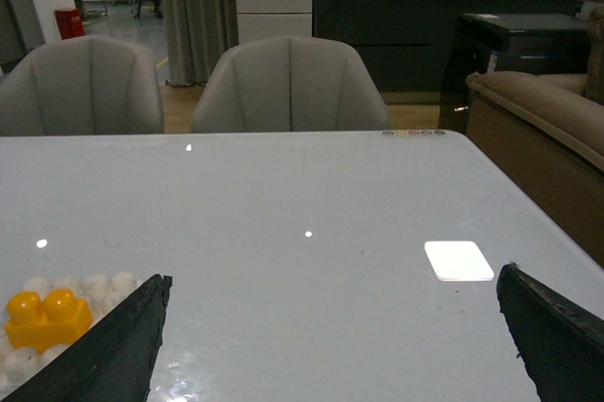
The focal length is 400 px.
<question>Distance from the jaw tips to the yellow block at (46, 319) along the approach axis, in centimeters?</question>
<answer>18.0</answer>
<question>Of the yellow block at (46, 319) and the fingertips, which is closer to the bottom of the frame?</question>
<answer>the yellow block at (46, 319)</answer>
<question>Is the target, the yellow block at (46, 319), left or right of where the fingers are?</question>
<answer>left</answer>
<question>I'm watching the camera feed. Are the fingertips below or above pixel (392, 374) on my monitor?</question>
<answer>above</answer>
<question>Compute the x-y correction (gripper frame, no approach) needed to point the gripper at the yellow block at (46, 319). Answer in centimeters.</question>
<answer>22.7 left, 21.7 down</answer>
